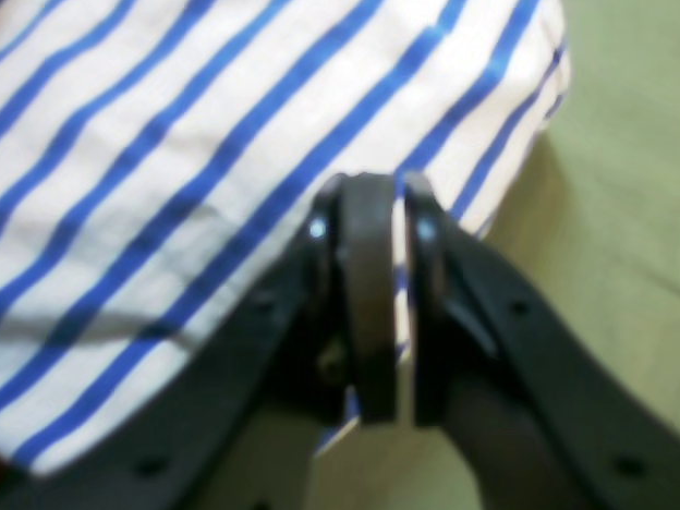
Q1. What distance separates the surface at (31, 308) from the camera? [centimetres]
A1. 17.6 cm

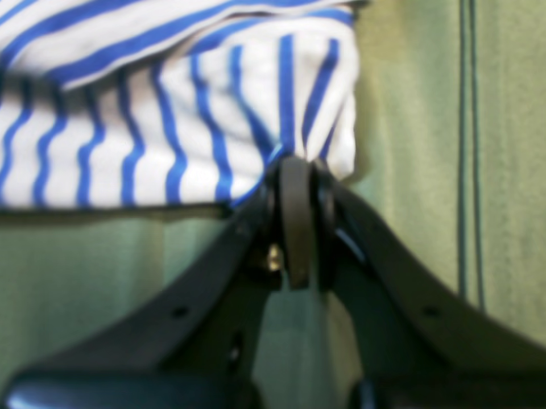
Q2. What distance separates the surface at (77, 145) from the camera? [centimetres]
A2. 13.3 cm

